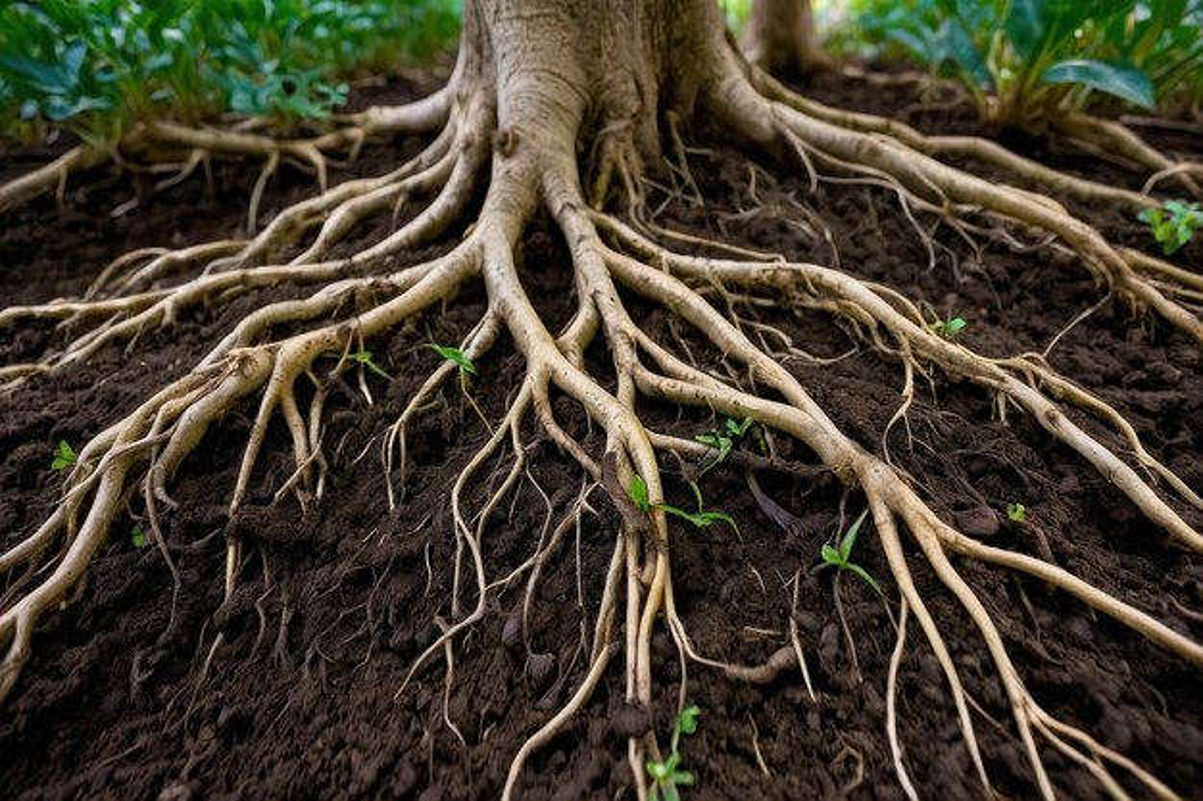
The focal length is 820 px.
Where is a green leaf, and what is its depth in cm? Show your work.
Pixel: (1105, 79)
Edges: (1046, 70), (1152, 91)
Span in the image = sqrt((1152 - 1046)**2 + (91 - 70)**2) = 108 px
Real span ~ 12.5 cm
Depth = focal length * real span / span in the image = 820 * 12.5 / 108 = 94.9 cm
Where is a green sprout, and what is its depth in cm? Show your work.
Pixel: (677, 511)
Edges: (627, 488), (738, 527)
Span in the image = sqrt((738 - 627)**2 + (527 - 488)**2) = 118 px
Real span ~ 9.6 cm
Depth = focal length * real span / span in the image = 820 * 9.6 / 118 = 66.7 cm
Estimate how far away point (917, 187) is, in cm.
101.2
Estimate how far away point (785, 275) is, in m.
0.87
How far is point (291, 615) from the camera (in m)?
0.70
